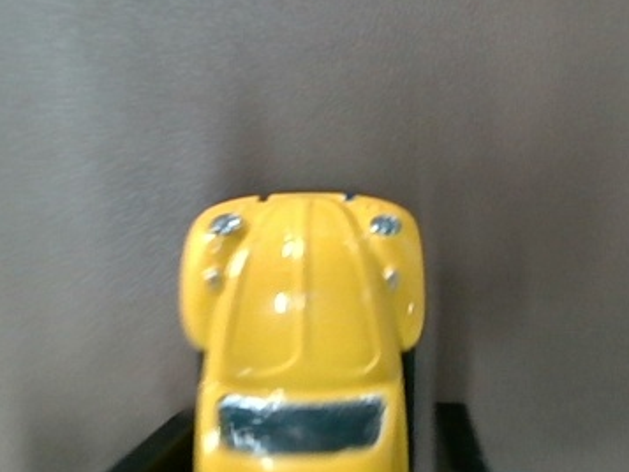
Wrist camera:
Input: How far does the point at (x=80, y=451) lie from the point of view of this shot? Tell me briefly.
Output: Depth: 15.1 cm.
Input: Along the viewing direction, how far away is the point at (x=414, y=404)? Tell me briefly.
Output: Close to 15.4 cm.
Input: Guess how far the point at (x=321, y=41) is from the lens. Tell me briefly.
Output: 13.6 cm from the camera.
Input: So is the point at (x=569, y=289) further from the camera than 10 cm, would you say? Yes or no?
Output: Yes
Input: Can you tell how far the point at (x=571, y=152) is from the camera? Tell me briefly.
Output: Depth: 14.2 cm.
Input: distance from the point at (x=414, y=404) to the point at (x=80, y=451)? Answer in a sentence.
Output: I'd say 7.2 cm.
Input: What's the distance to the point at (x=39, y=351) from the camera position? Answer in a sentence.
Output: That's 14.6 cm.
Input: How far is the point at (x=473, y=182) from me, looking through this camera? Tell me briefly.
Output: Depth: 14.3 cm.
